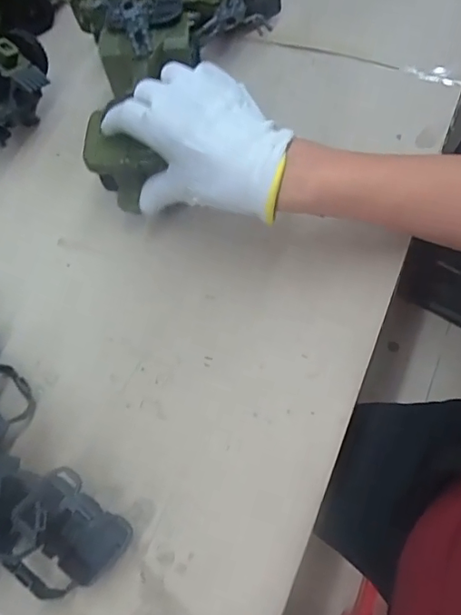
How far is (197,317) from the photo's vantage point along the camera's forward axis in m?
0.414

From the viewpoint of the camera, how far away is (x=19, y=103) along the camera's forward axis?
0.474 meters

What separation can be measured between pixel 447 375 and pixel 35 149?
910 millimetres

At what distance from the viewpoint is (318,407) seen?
0.373m

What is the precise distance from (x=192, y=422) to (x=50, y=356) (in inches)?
5.23

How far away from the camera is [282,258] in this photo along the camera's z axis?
1.399 ft

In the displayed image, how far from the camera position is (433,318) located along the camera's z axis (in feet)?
3.580

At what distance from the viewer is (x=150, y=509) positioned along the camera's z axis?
360mm

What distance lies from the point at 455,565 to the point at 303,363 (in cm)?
16.5

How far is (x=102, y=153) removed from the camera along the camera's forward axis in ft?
1.357

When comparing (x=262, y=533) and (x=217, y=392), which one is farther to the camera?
(x=217, y=392)

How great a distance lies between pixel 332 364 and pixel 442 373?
801mm

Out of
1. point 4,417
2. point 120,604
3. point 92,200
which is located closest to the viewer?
point 120,604

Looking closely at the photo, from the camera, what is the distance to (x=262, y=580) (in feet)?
1.088

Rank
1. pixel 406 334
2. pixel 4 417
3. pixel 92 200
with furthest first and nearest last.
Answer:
pixel 406 334, pixel 92 200, pixel 4 417

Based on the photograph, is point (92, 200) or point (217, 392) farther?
point (92, 200)

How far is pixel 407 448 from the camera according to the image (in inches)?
18.55

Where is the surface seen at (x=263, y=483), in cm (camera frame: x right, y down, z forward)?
(2.4, 12.6, 35.7)

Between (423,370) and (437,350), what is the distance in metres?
0.053

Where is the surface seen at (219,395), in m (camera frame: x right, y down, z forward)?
(-0.008, 0.068, 0.384)

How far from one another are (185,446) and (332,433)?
0.108 meters

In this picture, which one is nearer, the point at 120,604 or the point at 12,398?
the point at 120,604

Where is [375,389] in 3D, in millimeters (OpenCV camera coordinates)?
(317, 182, 1095)
